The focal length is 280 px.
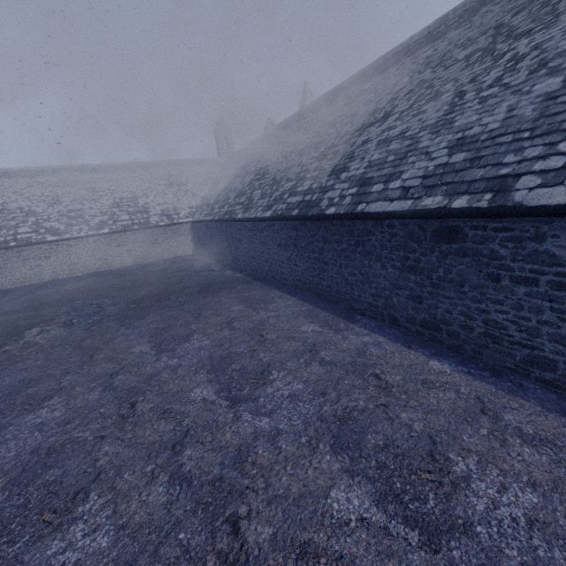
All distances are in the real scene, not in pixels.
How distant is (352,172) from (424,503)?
7784 millimetres

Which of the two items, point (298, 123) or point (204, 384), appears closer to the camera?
point (204, 384)

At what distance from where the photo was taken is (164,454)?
13.9 ft

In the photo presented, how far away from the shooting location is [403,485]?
3.34 meters

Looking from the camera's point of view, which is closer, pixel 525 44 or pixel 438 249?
pixel 438 249

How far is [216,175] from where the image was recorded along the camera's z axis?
29719mm

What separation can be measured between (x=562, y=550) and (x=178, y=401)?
537 centimetres

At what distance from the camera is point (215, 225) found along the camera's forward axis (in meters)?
19.4

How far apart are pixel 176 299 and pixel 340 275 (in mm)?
7342

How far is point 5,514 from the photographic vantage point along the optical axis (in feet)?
11.9

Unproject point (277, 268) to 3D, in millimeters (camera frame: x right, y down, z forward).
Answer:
(-249, -633, 12281)

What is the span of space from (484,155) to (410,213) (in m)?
1.53

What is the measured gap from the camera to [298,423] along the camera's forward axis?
449cm

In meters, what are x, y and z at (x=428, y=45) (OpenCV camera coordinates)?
(5.22, -8.52, 10.16)

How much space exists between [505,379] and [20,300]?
21.6 m

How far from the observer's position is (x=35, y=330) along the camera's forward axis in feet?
34.5

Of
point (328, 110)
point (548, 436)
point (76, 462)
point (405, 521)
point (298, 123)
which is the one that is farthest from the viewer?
point (298, 123)

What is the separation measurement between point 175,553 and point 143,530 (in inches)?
20.9

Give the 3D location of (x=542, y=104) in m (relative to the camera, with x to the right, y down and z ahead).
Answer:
(4.42, -3.04, 4.82)

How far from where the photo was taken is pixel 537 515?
2.89 metres

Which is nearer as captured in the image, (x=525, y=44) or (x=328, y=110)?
(x=525, y=44)

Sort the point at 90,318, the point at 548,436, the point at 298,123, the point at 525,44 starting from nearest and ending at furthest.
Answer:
the point at 548,436 → the point at 525,44 → the point at 90,318 → the point at 298,123

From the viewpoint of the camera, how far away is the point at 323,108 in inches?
622
